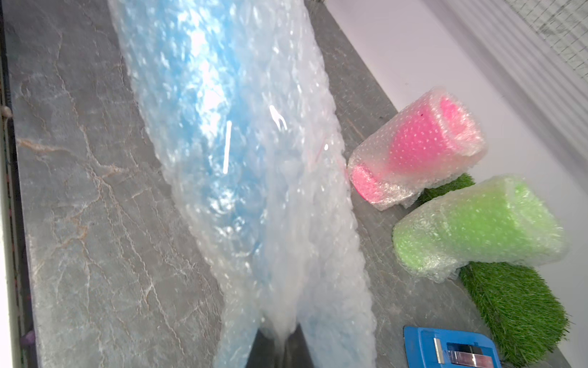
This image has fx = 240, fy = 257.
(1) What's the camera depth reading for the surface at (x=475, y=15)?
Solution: 51.4 cm
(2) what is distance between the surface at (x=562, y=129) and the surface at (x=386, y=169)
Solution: 32.8 cm
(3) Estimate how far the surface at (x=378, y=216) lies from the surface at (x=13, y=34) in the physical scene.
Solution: 58.3 cm
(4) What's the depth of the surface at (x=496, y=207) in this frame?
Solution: 29.0 cm
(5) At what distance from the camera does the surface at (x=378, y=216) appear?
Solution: 44.0 cm
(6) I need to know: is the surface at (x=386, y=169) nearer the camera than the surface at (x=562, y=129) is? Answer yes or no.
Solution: Yes
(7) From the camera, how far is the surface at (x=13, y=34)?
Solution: 28.7 cm
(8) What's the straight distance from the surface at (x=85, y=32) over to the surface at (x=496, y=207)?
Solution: 58.7 cm
